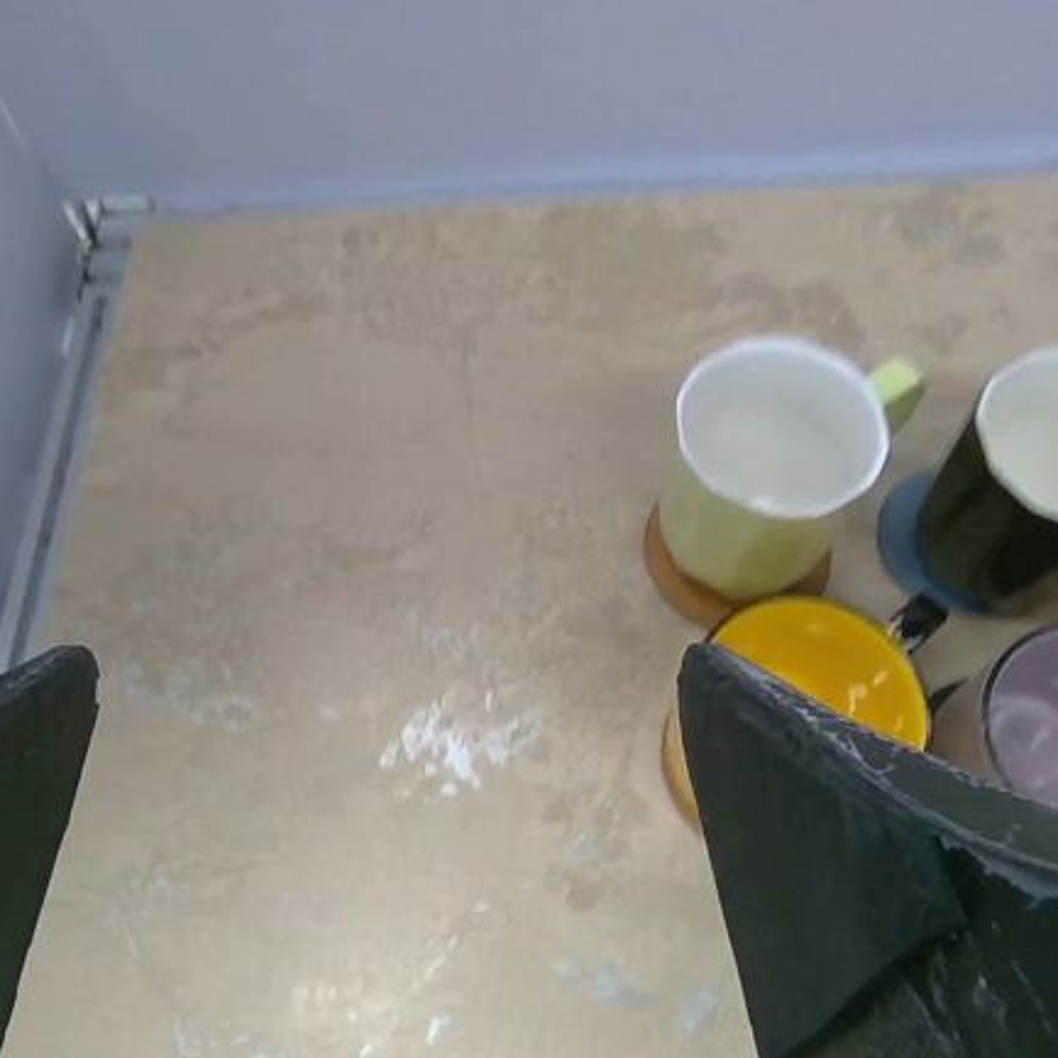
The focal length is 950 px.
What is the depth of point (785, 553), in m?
0.392
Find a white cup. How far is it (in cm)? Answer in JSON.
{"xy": [785, 426], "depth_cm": 40.3}
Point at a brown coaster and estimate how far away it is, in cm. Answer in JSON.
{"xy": [687, 594], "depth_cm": 46.1}
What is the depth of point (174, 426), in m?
0.555
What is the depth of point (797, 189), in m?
0.583
